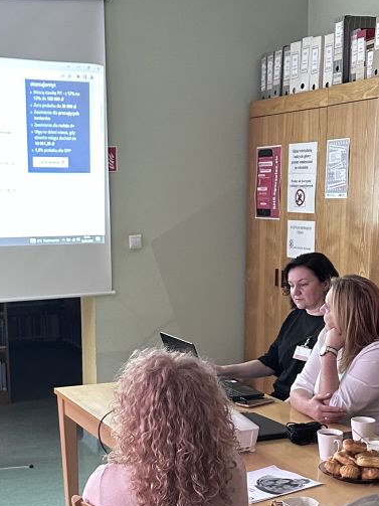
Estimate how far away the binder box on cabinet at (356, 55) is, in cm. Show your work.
Edges: (354, 15), (350, 82)
Actual size ≈ 33.5 cm
Apparent size = √((354 - 350)² + (82 - 15)²) = 67 px
Focal length ≈ 890 px
Distance = focal length × actual size / apparent size = 890 × 33.5 / 67 = 445.0 cm
